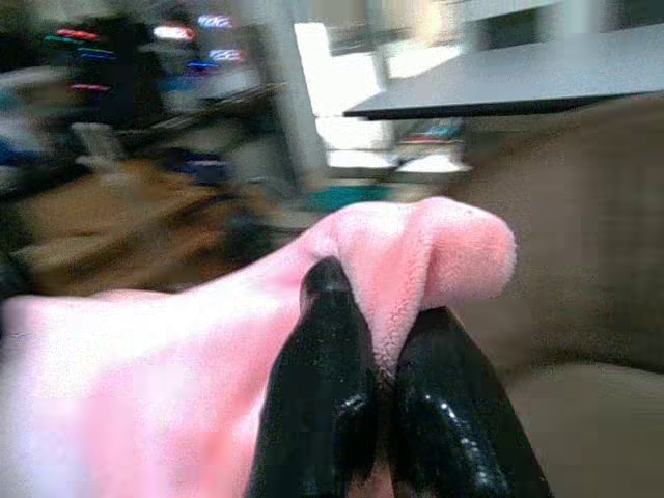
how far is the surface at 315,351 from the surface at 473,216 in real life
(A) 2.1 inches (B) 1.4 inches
B
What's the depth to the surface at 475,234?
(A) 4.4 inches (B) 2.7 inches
B
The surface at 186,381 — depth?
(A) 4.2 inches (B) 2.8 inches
A
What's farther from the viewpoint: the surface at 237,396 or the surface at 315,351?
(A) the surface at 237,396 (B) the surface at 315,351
A
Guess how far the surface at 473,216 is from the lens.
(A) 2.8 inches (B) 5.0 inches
A
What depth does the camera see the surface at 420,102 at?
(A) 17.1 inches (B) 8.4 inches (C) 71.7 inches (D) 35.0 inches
D
